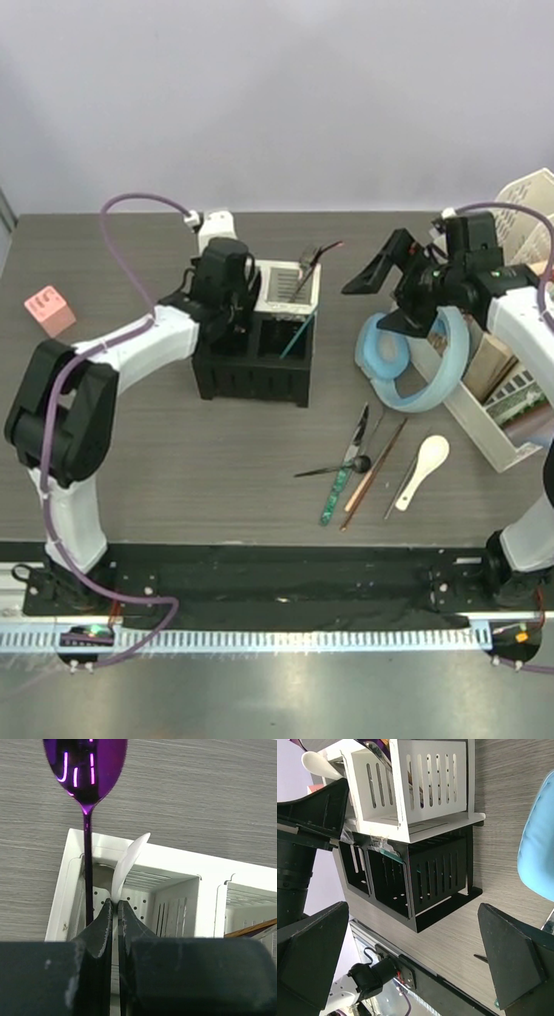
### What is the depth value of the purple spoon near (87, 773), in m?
Around 0.106 meters

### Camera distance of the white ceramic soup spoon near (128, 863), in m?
Around 0.127 meters

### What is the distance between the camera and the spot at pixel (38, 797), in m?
Around 0.265 meters

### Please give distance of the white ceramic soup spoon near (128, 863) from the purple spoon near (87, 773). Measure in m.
Around 0.050 meters

